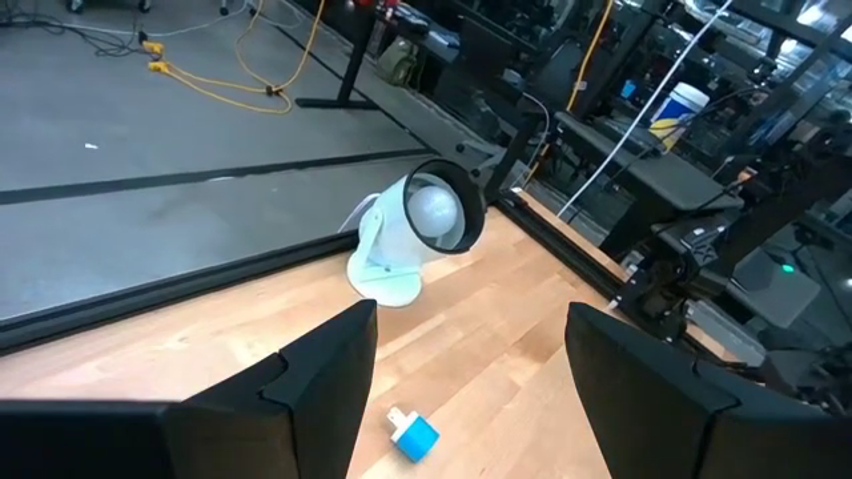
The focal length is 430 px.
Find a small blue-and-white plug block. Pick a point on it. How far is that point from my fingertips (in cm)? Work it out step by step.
Where the fingertips would meet: at (469, 318), depth ≈ 11.0 cm
Small blue-and-white plug block: at (414, 433), depth ≈ 39.7 cm
Ahead = object depth - fingertip depth = 39.7 - 11.0 = 28.7 cm
Right of the fingertips ≈ -2.4 cm
Down from the fingertips ≈ 15.6 cm
Distance = sqrt(ahead^2 + right^2 + down^2) = sqrt(28.7^2 + (-2.4)^2 + 15.6^2) = 32.8 cm
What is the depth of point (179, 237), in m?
1.628
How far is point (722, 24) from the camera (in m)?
1.149
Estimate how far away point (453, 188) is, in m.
0.518
